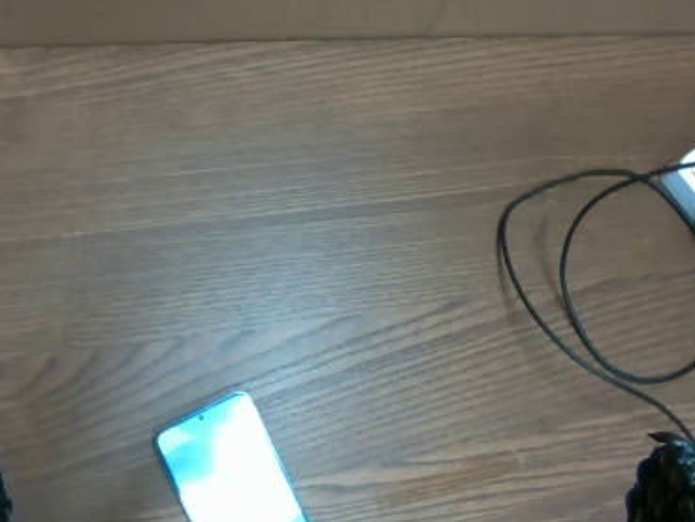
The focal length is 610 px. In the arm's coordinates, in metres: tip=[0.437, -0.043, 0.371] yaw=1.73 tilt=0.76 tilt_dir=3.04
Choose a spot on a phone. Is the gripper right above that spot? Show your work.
Phone: at (223, 466)
Going straight down, the gripper lands at: (177, 451)
Offset right in the image ≈ 0.034 m
Offset up in the image ≈ -0.010 m
Image right, in the arm's axes = (cos(yaw), sin(yaw)) = (cos(1.73), sin(1.73)) = (-0.159, 0.987)
Image up, in the arm's axes = (-sin(yaw), cos(yaw)) = (-0.987, -0.159)
Move = offset right × image right + offset up × image up = 0.034 × (-0.159, 0.987) + (-0.010) × (-0.987, -0.159) = (0.004, 0.035) m
Target = tip + move = (0.437, -0.043) + (0.004, 0.035) = (0.441, -0.008) m
Length of the move = √(0.004² + 0.035²) = 0.035 m
Lined up (within 0.02 m)? 0.035 ≥ 0.02, so no
